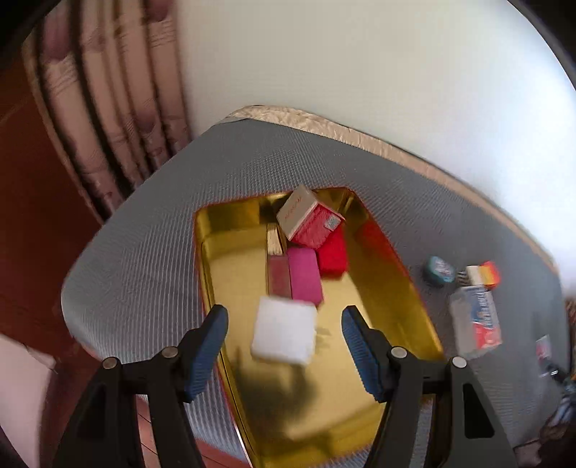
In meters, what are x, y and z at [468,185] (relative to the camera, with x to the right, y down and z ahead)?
(0.487, -0.160, 0.416)

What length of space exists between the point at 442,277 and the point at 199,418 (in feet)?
0.977

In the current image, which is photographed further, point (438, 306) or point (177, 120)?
point (177, 120)

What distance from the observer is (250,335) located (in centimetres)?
18.1

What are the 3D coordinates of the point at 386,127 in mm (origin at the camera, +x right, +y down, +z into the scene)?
(237, -278, 423)

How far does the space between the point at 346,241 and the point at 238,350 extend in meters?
0.165

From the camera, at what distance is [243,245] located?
0.750 feet

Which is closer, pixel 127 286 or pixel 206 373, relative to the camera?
pixel 206 373

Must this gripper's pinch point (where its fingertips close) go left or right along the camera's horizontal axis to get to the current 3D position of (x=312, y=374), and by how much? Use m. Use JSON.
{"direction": "right", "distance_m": 0.025}

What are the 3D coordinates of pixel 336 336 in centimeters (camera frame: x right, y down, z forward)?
(4.8, 8.3, 18.9)

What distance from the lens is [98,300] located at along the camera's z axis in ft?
0.584

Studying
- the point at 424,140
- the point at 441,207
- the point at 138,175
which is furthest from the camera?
the point at 138,175

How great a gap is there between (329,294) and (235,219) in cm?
12.1

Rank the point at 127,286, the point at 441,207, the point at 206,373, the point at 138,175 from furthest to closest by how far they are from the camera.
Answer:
the point at 138,175 > the point at 441,207 > the point at 127,286 > the point at 206,373

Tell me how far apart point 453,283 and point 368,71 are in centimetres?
43.7

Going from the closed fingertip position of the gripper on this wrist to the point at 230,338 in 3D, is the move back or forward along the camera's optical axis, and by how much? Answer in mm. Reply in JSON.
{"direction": "forward", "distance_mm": 47}

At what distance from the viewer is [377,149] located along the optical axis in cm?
39.6

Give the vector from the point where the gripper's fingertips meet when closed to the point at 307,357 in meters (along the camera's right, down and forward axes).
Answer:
(0.018, 0.048, 0.020)

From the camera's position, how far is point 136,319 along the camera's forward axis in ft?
0.577

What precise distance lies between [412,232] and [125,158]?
2.244ft

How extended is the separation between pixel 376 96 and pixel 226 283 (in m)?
0.478

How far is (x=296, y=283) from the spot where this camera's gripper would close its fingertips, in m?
0.068

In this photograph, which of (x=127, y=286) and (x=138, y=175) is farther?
(x=138, y=175)

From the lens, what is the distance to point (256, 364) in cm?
16.8

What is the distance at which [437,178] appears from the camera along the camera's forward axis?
37.2 centimetres

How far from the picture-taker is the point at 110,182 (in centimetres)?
44.5

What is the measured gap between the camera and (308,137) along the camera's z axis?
0.392 metres
